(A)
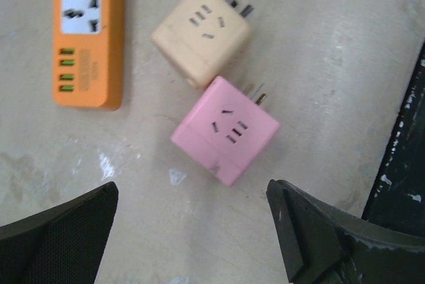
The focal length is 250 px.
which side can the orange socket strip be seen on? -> Left.
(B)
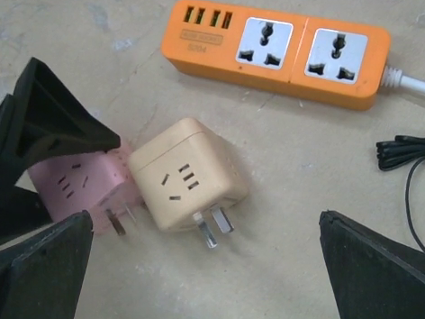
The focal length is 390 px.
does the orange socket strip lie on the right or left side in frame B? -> Right.
